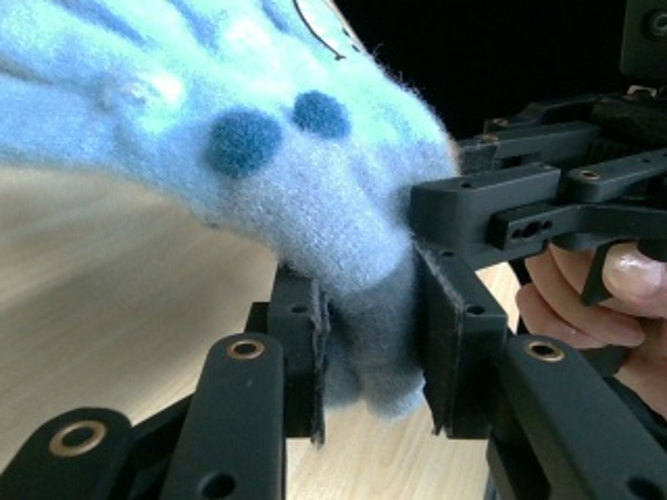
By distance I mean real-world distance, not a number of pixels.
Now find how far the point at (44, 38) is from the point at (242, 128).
Around 3.9 centimeters, point to point.
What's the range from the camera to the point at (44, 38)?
I'd say 8.0 centimeters.
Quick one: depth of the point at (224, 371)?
Estimated at 6.2 centimeters.
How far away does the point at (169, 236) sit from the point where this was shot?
It's 17.5 centimeters away.
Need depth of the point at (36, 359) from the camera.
About 12.4 centimeters from the camera.
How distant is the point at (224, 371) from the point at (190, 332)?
Just about 10.9 centimeters.
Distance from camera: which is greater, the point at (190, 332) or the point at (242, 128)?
Probably the point at (190, 332).
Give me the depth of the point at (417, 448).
22.7 centimeters, roughly.
